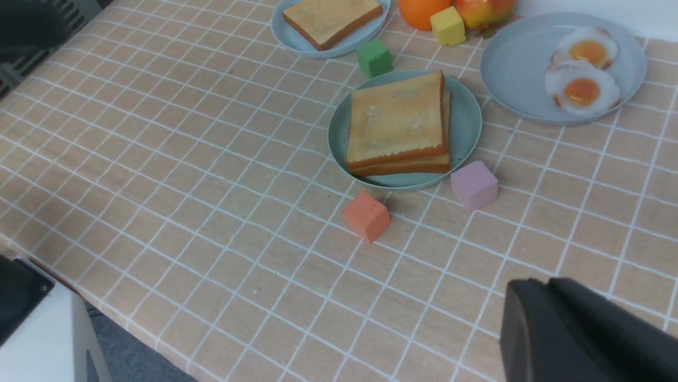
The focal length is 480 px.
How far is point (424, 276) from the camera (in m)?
0.495
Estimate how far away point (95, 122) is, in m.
0.746
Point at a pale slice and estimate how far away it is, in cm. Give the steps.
Position in the image: (396, 133)
Edges: (350, 128), (442, 112)
Apparent span = √((442 - 350)² + (128 - 112)²) = 93 px
True span ≈ 11.2 cm
Depth = focal length × true span / apparent span = 480 × 11.2 / 93 = 57.8 cm
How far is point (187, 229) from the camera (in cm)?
59.4
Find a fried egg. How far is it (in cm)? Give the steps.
Position in the image: (582, 89)
Edges: (547, 70), (614, 107)
Apparent span = √((614 - 547)² + (107 - 70)²) = 77 px
True span ≈ 8.9 cm
Depth = focal length × true span / apparent span = 480 × 8.9 / 77 = 55.5 cm
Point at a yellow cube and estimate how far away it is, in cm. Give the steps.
Position in the image: (446, 20)
Edges: (434, 34), (463, 21)
Apparent span = √((463 - 434)² + (34 - 21)²) = 32 px
True span ≈ 4.0 cm
Depth = focal length × true span / apparent span = 480 × 4.0 / 32 = 60.0 cm
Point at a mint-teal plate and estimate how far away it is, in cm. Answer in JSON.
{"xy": [467, 120], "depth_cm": 58.3}
